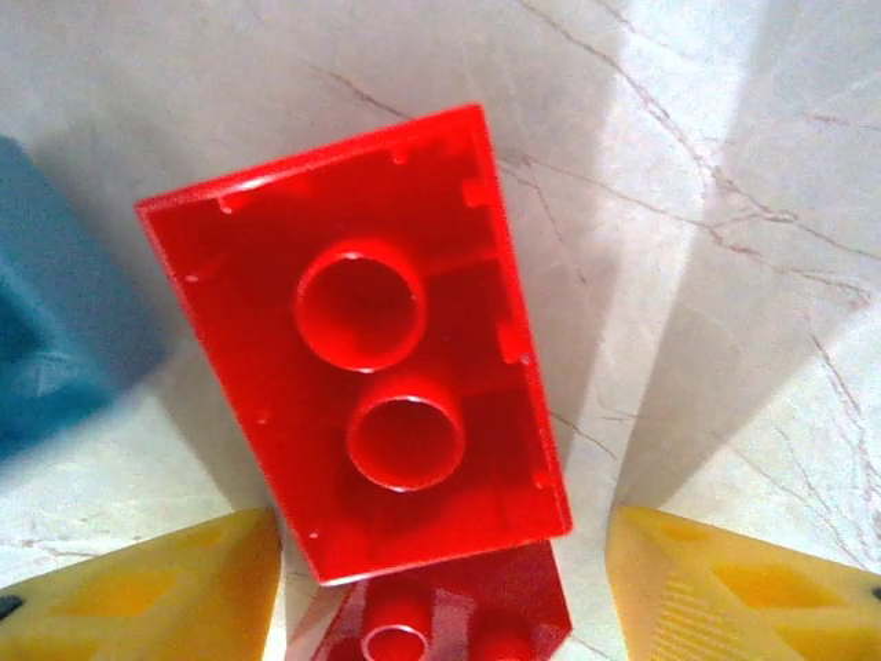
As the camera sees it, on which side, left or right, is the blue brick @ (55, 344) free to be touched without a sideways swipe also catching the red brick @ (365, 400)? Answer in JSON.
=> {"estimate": "left"}
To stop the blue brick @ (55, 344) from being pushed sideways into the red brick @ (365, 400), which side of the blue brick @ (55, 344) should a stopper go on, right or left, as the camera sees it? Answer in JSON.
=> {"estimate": "right"}
